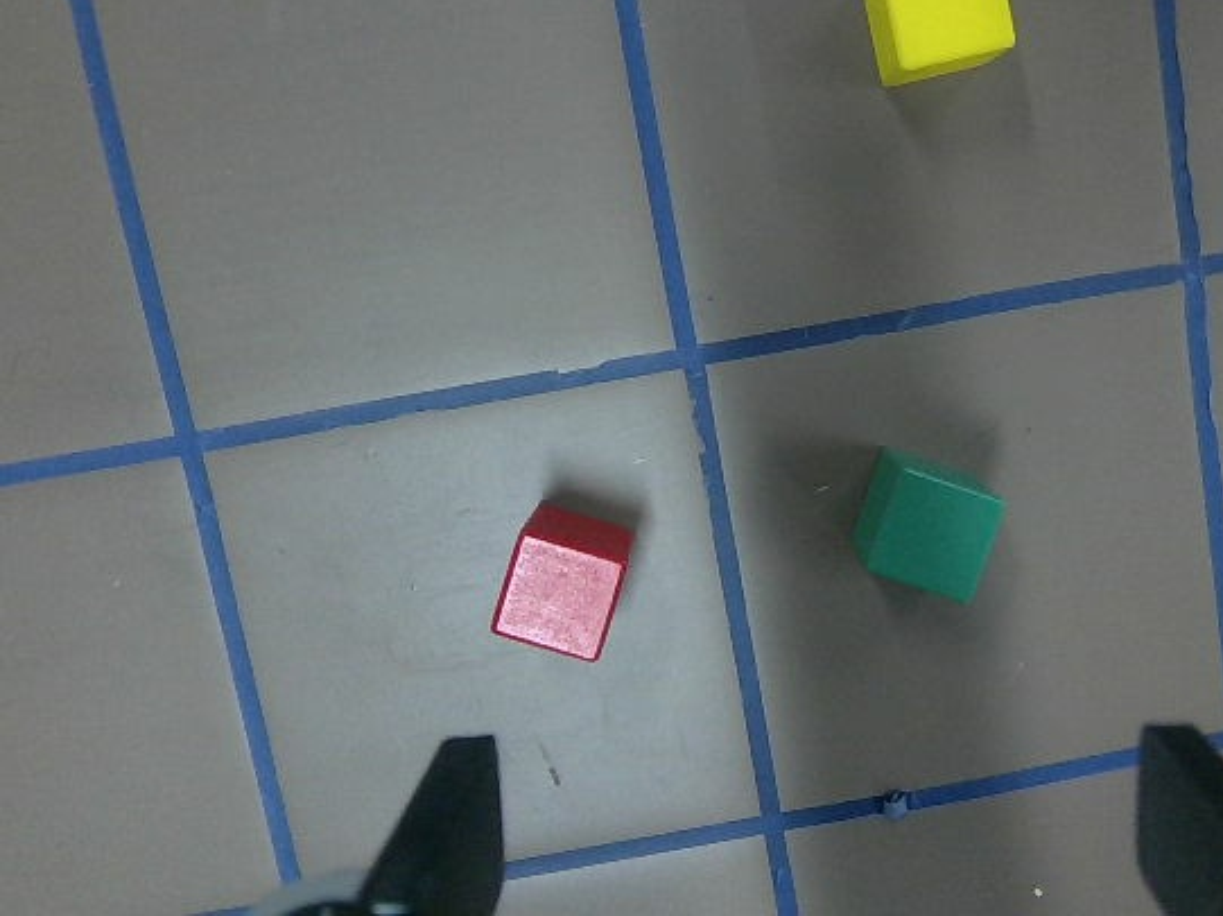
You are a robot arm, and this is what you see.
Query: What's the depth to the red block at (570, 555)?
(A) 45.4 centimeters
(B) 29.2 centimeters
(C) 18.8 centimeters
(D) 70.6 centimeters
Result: A
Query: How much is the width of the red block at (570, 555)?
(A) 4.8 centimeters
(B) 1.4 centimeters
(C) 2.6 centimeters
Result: A
